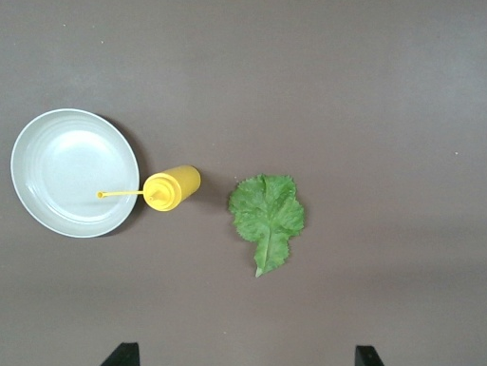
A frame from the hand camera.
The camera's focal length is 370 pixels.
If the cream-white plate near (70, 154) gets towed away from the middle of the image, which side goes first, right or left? left
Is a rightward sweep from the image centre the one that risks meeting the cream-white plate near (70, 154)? no
